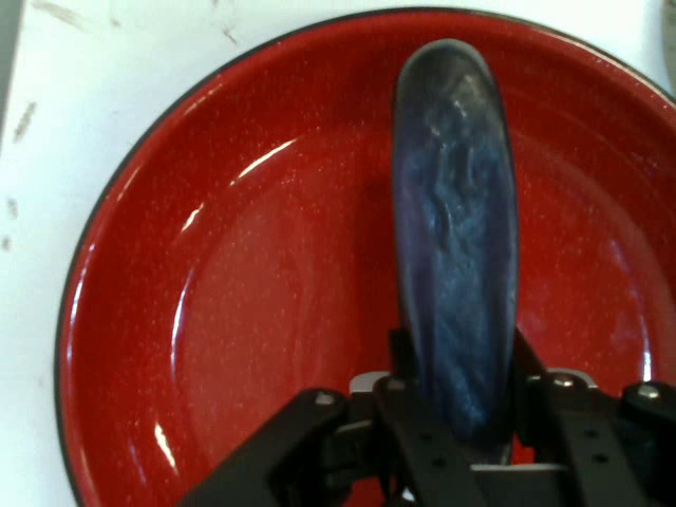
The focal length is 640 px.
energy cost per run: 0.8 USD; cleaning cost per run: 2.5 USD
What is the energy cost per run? The energy cost per run is 0.8 USD.
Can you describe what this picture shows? Seen from above, a black mechanical gripper grasps a shiny, dark purple-blue oblong object above a speckled red dish on a whitish surface.
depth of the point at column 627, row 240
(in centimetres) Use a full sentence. From the look of it, the point at column 627, row 240 is 23.7 cm from the camera.
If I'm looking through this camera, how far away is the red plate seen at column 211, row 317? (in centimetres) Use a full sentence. Along the camera's viewing axis, the red plate seen at column 211, row 317 is 25.2 cm out.
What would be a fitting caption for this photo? A robotic gripper holds a dark, elongated object over a red dish.
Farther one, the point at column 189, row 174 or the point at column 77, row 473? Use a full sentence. Looking at the point at column 189, row 174 and the point at column 77, row 473, the one further back is the point at column 189, row 174.
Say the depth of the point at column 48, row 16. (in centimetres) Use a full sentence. The distance from the camera to the point at column 48, row 16 is 29.3 cm.
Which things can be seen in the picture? A red dish with a dark rim, a long dark purple-blue object, a black gripper and a whitish surface with some marks.
